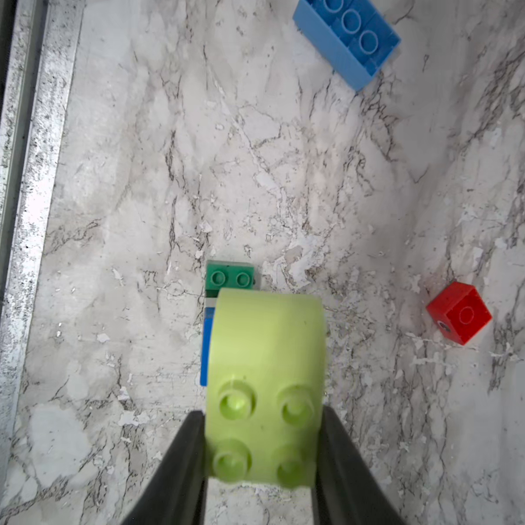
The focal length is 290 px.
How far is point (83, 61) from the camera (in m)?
0.184
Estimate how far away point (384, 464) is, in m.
0.255
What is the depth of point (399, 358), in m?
0.245
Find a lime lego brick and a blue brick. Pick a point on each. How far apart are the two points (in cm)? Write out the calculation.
Lime lego brick: pixel (268, 329), depth: about 7.8 cm
Blue brick: pixel (347, 29), depth: about 18.9 cm
Gap in the image plane: about 16.6 cm
Depth gap = 18.9 - 7.8 = 11.1 cm
Distance = sqrt(gap in the image plane^2 + depth gap^2) = sqrt(16.6^2 + 11.1^2) = 20.0 cm
